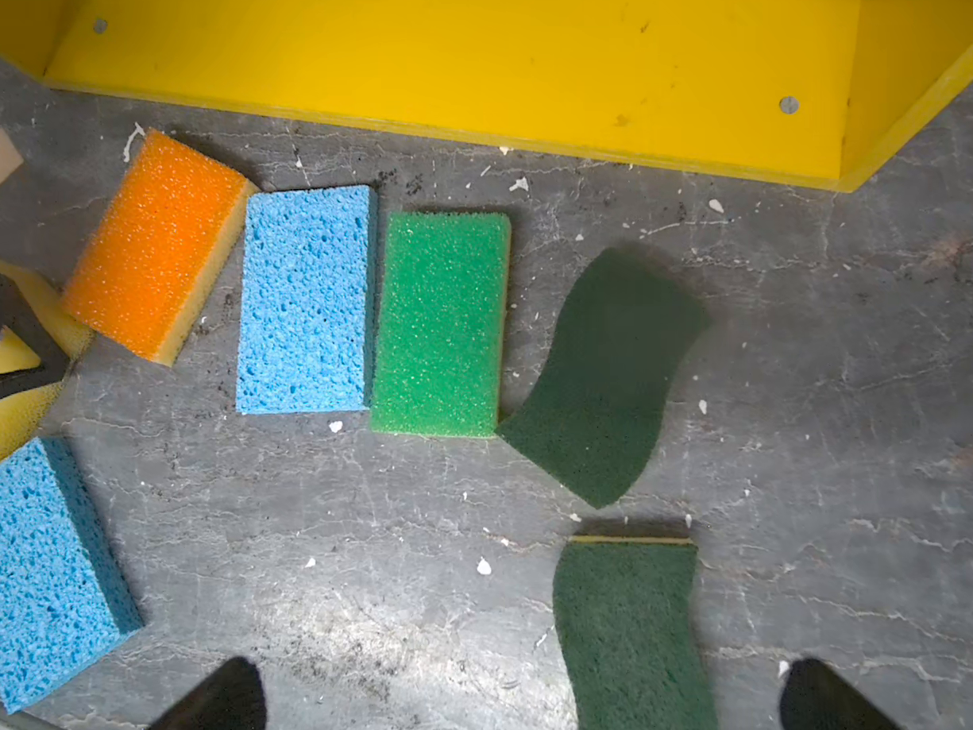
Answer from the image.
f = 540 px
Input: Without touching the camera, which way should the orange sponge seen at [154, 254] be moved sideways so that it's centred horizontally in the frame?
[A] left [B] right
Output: B
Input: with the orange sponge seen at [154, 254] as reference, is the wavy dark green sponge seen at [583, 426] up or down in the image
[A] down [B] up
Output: A
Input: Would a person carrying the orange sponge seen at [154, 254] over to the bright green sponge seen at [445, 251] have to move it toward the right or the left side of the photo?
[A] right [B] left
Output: A
